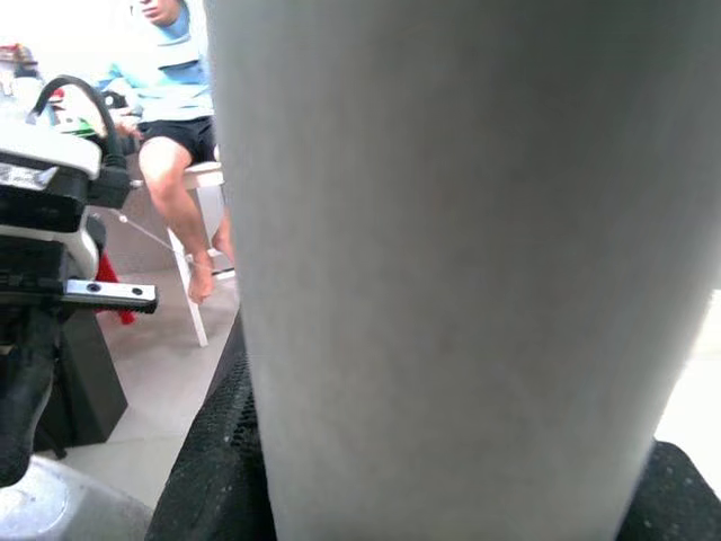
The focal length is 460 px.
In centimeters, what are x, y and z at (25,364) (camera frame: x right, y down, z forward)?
(-14.4, 4.4, 19.6)

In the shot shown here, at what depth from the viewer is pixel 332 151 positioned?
0.043m

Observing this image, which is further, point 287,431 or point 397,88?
point 287,431

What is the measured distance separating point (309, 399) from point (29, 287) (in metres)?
0.206

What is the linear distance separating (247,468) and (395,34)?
0.057 meters

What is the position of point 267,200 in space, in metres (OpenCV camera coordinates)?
(-0.010, -0.007, 0.049)

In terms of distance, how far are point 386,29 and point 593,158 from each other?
0.071ft

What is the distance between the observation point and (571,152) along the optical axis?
40 millimetres

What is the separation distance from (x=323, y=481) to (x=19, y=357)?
198 mm

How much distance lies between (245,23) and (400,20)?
1.5 cm

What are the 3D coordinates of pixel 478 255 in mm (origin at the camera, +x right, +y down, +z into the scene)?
(12, -1, 44)

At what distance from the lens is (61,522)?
287mm

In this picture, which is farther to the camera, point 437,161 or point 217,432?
point 217,432

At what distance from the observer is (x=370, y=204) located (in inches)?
1.72

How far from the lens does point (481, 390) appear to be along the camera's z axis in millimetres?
49

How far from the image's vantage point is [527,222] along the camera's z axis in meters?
0.042

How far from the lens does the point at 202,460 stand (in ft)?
0.203

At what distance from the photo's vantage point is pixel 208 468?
2.41 inches

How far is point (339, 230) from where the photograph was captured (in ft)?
0.151
